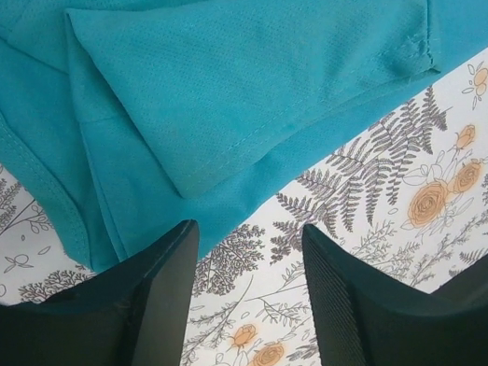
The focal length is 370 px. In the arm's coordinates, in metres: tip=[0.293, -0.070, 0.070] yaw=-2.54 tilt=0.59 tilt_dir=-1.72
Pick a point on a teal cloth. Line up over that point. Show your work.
Teal cloth: pixel (152, 95)
Where the gripper would land: (214, 189)
Offset right in the image ~ -0.027 m
Offset up in the image ~ 0.050 m
Image right, in the arm's axes = (cos(yaw), sin(yaw)) = (cos(-2.54), sin(-2.54)) = (-0.824, -0.566)
Image up, in the arm's axes = (-sin(yaw), cos(yaw)) = (0.566, -0.824)
Move = offset right * image right + offset up * image up = -0.027 * (-0.824, -0.566) + 0.050 * (0.566, -0.824) = (0.051, -0.026) m
Target = tip + move = (0.293, -0.070) + (0.051, -0.026) = (0.344, -0.096) m
Length of the move = sqrt(0.051**2 + (-0.026)**2) = 0.057 m
Lined up before moving (within 0.02 m)? 0.057 >= 0.02, so no
